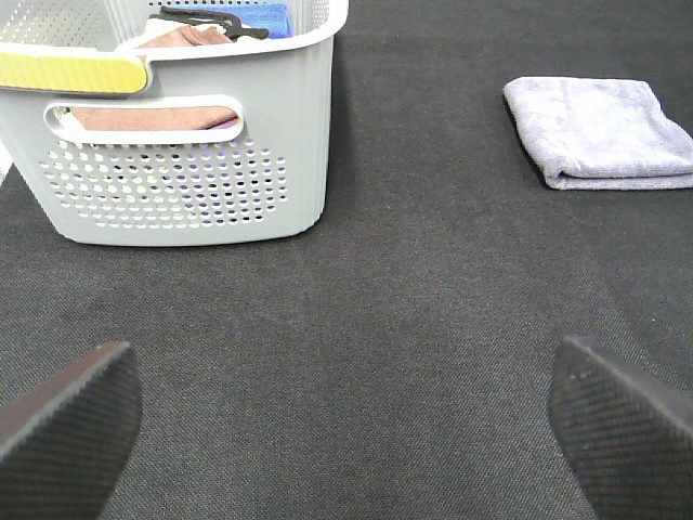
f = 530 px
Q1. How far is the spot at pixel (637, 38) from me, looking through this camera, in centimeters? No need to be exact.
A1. It's about 66 cm away.

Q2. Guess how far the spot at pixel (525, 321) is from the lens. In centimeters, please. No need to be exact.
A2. It's 40 cm away.

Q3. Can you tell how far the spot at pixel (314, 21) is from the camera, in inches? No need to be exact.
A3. About 19 in.

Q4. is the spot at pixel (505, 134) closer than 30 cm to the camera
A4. No

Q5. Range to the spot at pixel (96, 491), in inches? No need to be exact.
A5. Estimated at 4 in.

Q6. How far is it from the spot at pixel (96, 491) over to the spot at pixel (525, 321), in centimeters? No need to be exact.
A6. Around 35 cm, point to point.

